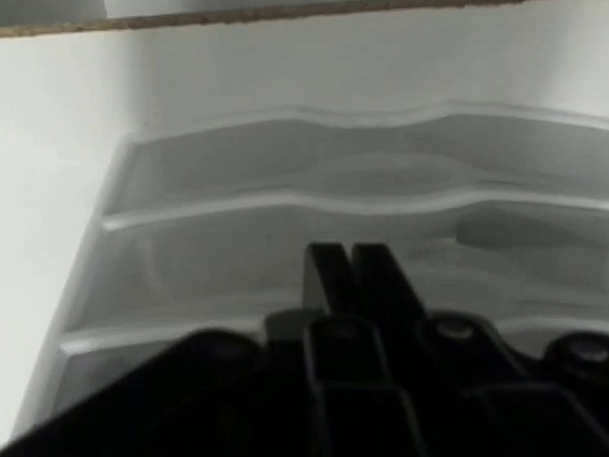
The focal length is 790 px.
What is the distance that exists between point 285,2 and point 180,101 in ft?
1.099

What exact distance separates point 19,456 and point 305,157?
17.5 centimetres

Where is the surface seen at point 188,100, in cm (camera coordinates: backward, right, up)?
(-27.7, -4.1, 4.5)

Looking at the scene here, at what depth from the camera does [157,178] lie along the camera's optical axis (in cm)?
25.4

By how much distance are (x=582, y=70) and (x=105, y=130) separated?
163 millimetres

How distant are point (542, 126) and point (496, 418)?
0.194m

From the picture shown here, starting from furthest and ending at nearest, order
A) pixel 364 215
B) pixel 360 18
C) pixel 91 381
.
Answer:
1. pixel 360 18
2. pixel 364 215
3. pixel 91 381

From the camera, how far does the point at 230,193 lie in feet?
0.780

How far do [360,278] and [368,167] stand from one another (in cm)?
9.8

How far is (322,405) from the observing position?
10.0 centimetres

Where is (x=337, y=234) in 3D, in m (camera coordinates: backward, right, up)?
(-0.217, 0.009, -0.002)

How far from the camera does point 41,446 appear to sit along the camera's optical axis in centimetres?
9.3

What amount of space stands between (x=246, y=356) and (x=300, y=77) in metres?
0.170

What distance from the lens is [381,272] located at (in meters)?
0.156

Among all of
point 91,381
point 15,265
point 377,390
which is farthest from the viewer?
point 15,265

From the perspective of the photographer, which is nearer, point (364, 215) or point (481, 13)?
point (364, 215)

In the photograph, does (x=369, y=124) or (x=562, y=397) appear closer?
(x=562, y=397)

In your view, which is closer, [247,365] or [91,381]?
[247,365]

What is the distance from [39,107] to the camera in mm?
278

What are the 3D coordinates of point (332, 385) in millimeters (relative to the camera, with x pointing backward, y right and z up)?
(-105, 4, -21)

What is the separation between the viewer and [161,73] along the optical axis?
0.893ft

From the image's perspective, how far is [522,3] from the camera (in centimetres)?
26.4

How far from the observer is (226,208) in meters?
0.229
